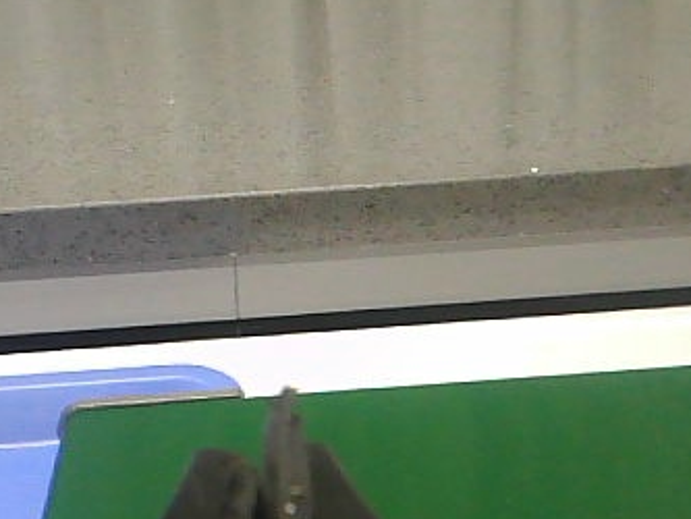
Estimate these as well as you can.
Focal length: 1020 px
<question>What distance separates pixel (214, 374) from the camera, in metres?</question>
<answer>Approximately 0.502 metres.</answer>
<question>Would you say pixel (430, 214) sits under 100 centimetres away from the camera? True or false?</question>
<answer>true</answer>
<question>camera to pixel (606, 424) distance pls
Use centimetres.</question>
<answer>It's 40.6 centimetres away.</answer>
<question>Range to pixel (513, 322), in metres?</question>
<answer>Looks like 0.614 metres.</answer>
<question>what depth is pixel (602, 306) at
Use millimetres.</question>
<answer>That's 637 millimetres.</answer>
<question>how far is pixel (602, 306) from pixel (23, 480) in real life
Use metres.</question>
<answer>approx 0.357 metres</answer>
